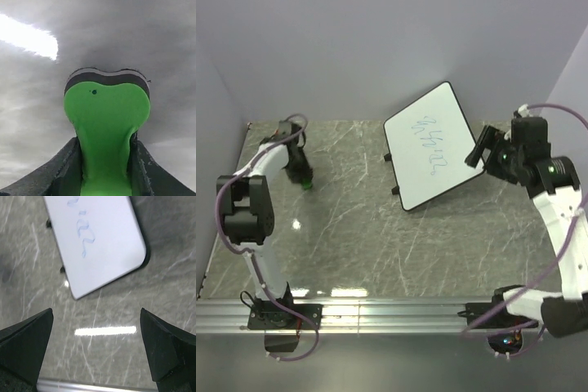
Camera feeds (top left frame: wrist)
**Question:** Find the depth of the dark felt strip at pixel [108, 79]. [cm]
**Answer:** Depth: 12.1 centimeters.

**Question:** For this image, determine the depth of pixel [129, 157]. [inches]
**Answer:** Pixel [129, 157] sits about 5.2 inches away.

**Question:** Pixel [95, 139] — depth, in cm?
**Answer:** Estimated at 12.4 centimeters.

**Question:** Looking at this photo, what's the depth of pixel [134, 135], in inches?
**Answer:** Approximately 5.1 inches.

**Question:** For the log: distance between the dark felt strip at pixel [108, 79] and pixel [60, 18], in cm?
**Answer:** approx 4.2 centimeters

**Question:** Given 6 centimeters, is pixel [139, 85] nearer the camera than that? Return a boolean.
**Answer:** false

